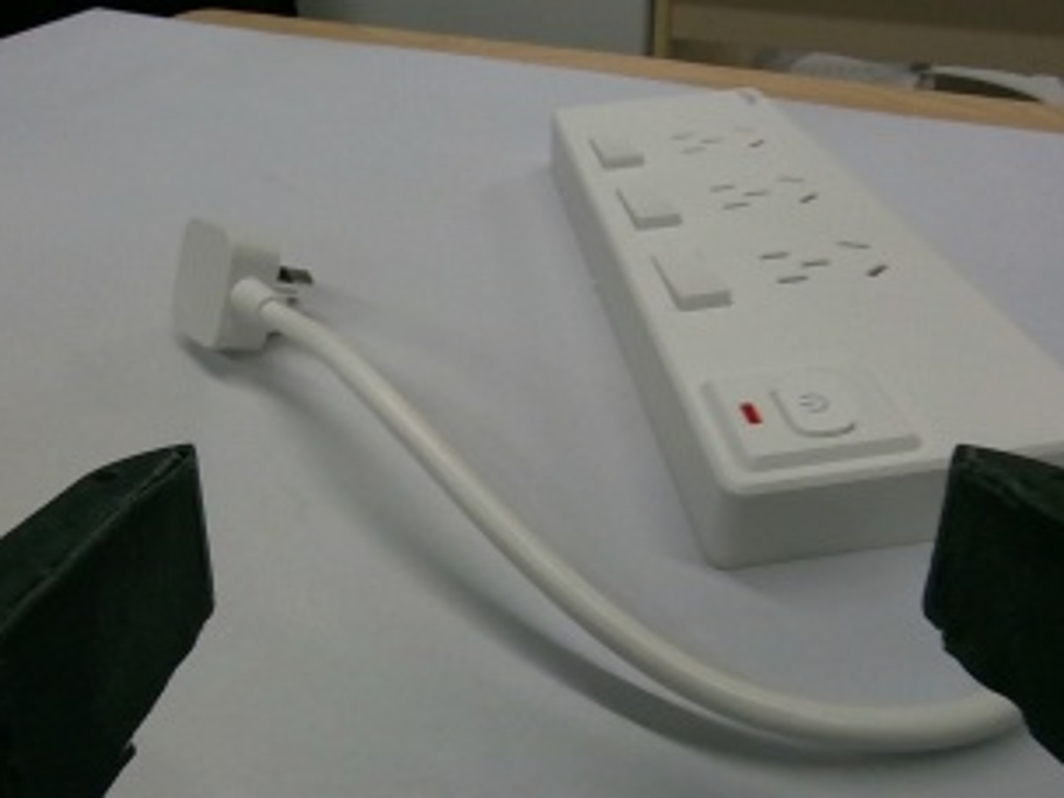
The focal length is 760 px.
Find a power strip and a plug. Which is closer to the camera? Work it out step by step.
Power strip: pixel (824, 358), depth ≈ 17.8 cm
Plug: pixel (225, 264), depth ≈ 21.7 cm
Comparison: 17.8 < 21.7
Closer to the camera: power strip
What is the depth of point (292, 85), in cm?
42.9
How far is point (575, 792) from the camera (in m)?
0.132
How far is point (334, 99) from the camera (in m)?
0.408
